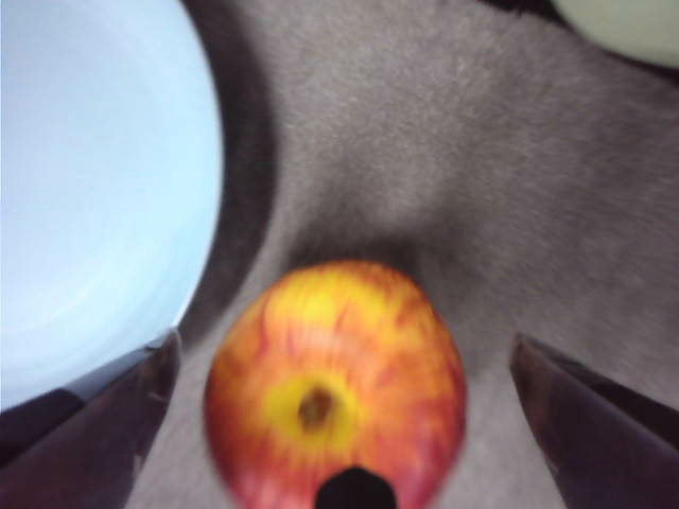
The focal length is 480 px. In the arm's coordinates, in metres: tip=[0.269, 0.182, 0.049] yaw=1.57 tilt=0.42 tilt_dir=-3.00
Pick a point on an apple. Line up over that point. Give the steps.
Apple: at (334, 371)
Spot straight below the gripper: (347, 345)
Gap right in the image ≈ -0.001 m
Gap up in the image ≈ -0.002 m
Image right, in the arm's axes = (cos(yaw), sin(yaw)) = (cos(1.57), sin(1.57)) = (0.001, 1.000)
Image up, in the arm's axes = (-sin(yaw), cos(yaw)) = (-1.000, 0.001)
Move = gap right × image right + gap up × image up = -0.001 × (0.001, 1.000) + (-0.002) × (-1.000, 0.001) = (0.002, -0.001) m
New position = tip + move = (0.269, 0.182) + (0.002, -0.001) = (0.271, 0.181) m
Distance to move = √(0.002² + (-0.001)²) = 0.002 m
Lined up to begin with (within 0.02 m)? 0.002 < 0.02, so yes
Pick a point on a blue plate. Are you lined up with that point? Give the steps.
Blue plate: at (86, 191)
Spot straight below the gripper: (347, 345)
Gap right in the image ≈ -0.097 m
Gap up in the image ≈ 0.049 m
Image right, in the arm's axes = (cos(yaw), sin(yaw)) = (cos(1.57), sin(1.57)) = (0.001, 1.000)
Image up, in the arm's axes = (-sin(yaw), cos(yaw)) = (-1.000, 0.001)
Move = gap right × image right + gap up × image up = -0.097 × (0.001, 1.000) + 0.049 × (-1.000, 0.001) = (-0.049, -0.097) m
New position = tip + move = (0.269, 0.182) + (-0.049, -0.097) = (0.220, 0.085) m
Distance to move = √((-0.049)² + (-0.097)²) = 0.109 m
Lined up (within 0.02 m)? 0.109 ≥ 0.02, so no
